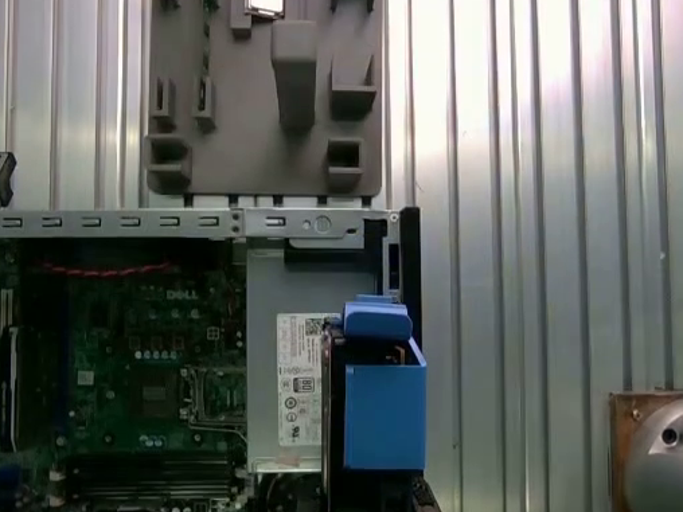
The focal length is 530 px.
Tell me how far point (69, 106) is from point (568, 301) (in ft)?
1.578

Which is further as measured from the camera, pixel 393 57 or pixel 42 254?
pixel 393 57

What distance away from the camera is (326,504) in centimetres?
13.1

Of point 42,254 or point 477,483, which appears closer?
point 42,254

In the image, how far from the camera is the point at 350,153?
1.481 ft

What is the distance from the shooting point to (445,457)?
0.463 metres

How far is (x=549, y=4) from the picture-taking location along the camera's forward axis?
1.681ft

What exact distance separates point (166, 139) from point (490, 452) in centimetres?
38.6

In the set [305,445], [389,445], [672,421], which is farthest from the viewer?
[672,421]

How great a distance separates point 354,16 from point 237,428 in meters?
0.377

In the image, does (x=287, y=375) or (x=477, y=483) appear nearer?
(x=287, y=375)

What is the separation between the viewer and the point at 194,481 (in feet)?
1.408

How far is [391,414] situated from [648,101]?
1.659ft

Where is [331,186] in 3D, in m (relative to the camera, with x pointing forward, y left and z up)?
(0.475, 0.009, 0.061)

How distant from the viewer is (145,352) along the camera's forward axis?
435mm

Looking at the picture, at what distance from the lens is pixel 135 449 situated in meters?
0.432

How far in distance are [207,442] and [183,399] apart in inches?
1.64

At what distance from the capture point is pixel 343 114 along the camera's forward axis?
48.2cm

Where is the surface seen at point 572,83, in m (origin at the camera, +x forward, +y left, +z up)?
(0.505, -0.214, 0.159)

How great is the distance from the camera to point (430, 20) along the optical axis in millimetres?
504

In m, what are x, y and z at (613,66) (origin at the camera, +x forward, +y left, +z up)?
(0.509, -0.255, 0.177)

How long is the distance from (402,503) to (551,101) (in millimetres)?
462

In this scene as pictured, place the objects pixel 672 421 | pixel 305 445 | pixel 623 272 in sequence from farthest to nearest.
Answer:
pixel 623 272
pixel 672 421
pixel 305 445
